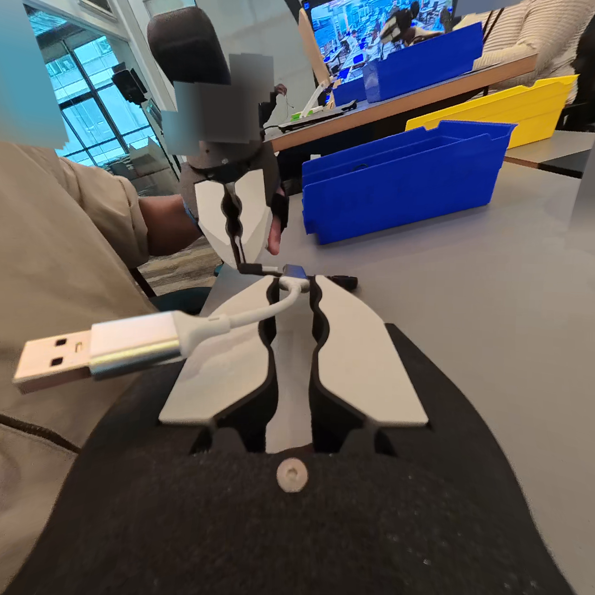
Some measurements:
Looking at this photo, what's the depth of the spot at [504, 185]? Answer in a sentence.
The depth is 43.3 cm.
Camera-to-spot at [317, 197] range? Tell me briefly.
Estimated at 38.0 cm.
Which is nearer to us in this shot, the spot at [535, 147] or the spot at [40, 469]? Answer in a sentence.
That's the spot at [40, 469].
